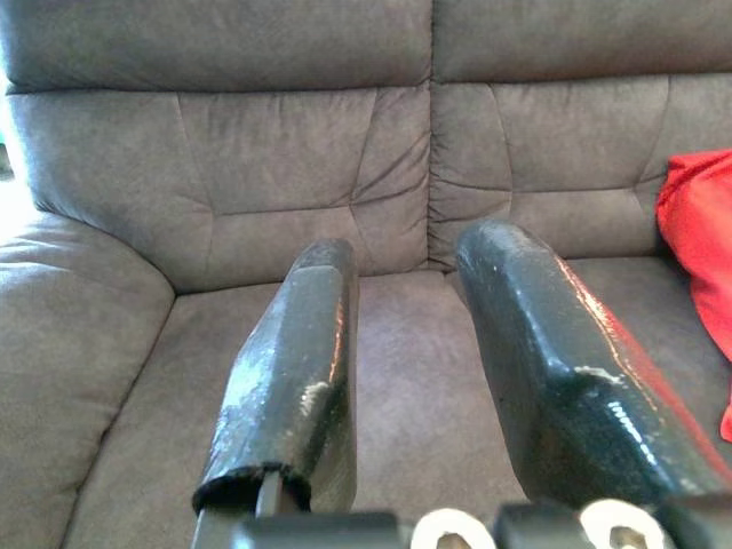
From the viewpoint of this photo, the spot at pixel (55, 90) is 66.1 cm away.
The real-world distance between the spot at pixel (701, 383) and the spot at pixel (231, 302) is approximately 62.6 cm.
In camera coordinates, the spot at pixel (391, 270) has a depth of 77.9 cm.
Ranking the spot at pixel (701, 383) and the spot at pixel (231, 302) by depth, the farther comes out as the spot at pixel (231, 302).
